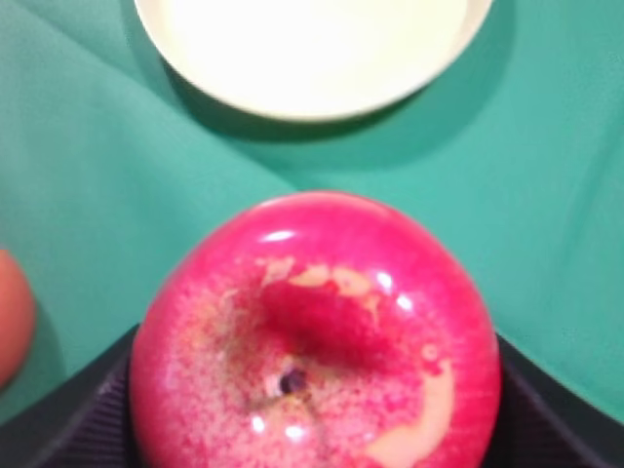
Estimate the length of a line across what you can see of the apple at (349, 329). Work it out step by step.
Actual span ≈ 6.7 cm
Endpoints: (139, 329), (492, 329)
Span in pixels = 492 − 139 = 353 px
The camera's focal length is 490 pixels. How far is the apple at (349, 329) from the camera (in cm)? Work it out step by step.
Distance from the camera = focal length × actual span ÷ span in pixels = 490 × 6.7 ÷ 353 = 9.3 cm
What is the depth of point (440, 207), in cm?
22.3
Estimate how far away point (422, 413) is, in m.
0.08
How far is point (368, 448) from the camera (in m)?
0.08
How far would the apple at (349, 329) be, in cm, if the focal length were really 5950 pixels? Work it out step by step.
Distance from the camera = focal length × actual span ÷ span in pixels = 5950 × 6.7 ÷ 353 = 112.9 cm
